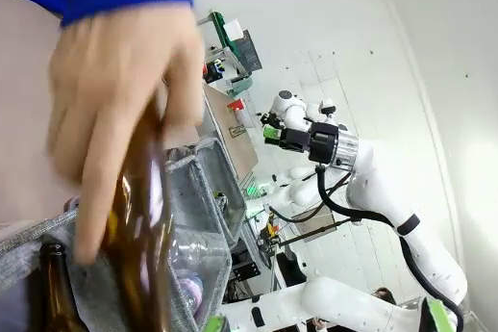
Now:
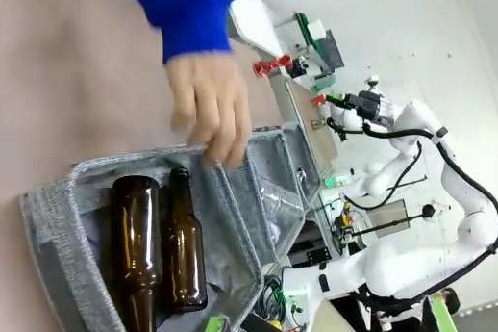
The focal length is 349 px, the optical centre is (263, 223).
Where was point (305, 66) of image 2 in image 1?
[221, 70]
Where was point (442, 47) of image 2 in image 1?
[364, 44]
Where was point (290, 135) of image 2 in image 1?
[207, 153]
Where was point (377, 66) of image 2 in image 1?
[296, 66]
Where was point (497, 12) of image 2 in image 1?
[423, 7]
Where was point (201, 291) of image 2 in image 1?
out of view
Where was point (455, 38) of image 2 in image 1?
[377, 34]
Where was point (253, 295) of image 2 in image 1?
out of view
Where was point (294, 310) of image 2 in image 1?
out of view
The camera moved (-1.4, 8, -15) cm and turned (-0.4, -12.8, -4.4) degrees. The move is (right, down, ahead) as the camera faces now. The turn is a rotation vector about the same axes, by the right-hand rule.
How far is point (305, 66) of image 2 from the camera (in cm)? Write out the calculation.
Same point in image 1: (221, 70)
Lens distortion: too large to triangulate
Depth ~ 199.1 cm
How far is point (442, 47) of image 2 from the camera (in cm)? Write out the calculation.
Same point in image 1: (364, 44)
Lens distortion: too large to triangulate
Depth ~ 290.3 cm
